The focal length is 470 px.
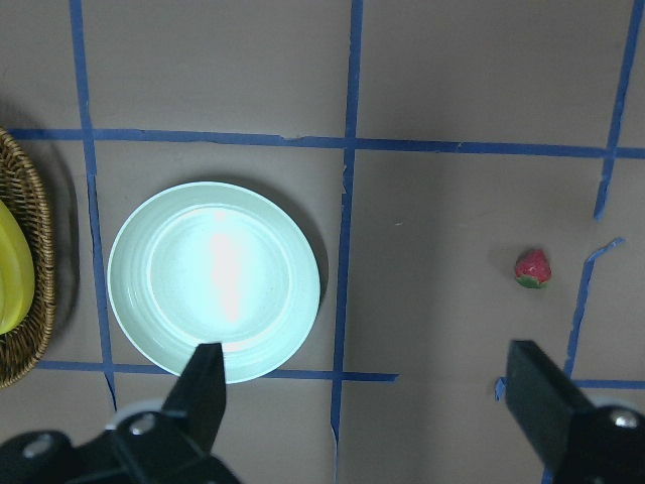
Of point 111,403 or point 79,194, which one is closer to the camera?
point 79,194

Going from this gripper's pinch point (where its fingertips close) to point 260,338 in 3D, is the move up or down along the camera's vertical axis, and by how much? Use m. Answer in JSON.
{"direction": "down", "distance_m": 0.059}

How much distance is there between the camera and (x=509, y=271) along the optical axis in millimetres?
460

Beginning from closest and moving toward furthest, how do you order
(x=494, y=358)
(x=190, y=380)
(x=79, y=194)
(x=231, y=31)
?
(x=190, y=380), (x=231, y=31), (x=79, y=194), (x=494, y=358)

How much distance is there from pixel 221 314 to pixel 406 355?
192 millimetres

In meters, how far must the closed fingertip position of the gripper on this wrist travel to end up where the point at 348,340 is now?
0.33

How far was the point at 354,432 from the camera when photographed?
1.674ft

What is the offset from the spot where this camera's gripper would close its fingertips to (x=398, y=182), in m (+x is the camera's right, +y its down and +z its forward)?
(0.052, -0.092, 0.278)

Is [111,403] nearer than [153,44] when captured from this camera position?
No

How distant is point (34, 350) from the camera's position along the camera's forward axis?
0.45m

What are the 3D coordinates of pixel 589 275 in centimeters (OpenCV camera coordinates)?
(25.3, 3.5, 46.1)

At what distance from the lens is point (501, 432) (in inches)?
20.09

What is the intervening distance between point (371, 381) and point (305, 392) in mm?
70

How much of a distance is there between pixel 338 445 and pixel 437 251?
24.1 centimetres

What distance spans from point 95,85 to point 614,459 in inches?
17.91

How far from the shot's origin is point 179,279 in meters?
0.46

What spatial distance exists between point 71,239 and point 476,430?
0.46m

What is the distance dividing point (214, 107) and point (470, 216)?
0.26 m

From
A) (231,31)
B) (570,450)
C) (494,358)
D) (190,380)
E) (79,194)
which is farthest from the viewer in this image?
(494,358)

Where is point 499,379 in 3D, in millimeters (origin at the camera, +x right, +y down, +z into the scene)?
(176, 146, 492)

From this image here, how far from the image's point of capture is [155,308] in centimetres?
46.0

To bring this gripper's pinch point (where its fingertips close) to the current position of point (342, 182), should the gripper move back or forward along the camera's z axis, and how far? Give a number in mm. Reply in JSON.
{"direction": "forward", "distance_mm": 278}

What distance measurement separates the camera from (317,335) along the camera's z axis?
0.48 m

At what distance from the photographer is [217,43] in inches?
15.98

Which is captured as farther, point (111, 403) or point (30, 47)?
point (111, 403)

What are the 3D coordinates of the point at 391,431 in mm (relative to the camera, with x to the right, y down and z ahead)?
(66, 207, 510)

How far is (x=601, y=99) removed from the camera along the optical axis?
1.370 ft
